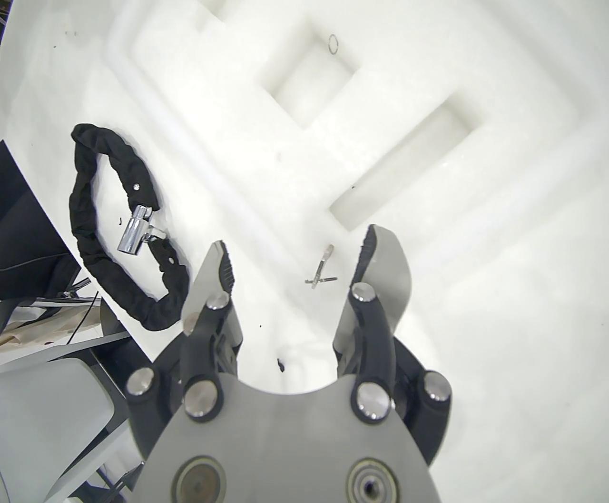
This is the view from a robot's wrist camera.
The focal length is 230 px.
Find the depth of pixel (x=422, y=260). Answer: approximately 5.7 inches
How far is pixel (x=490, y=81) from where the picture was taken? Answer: approximately 4.2 inches
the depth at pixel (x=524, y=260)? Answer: approximately 5.7 inches
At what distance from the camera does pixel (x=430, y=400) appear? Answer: approximately 2.6 inches
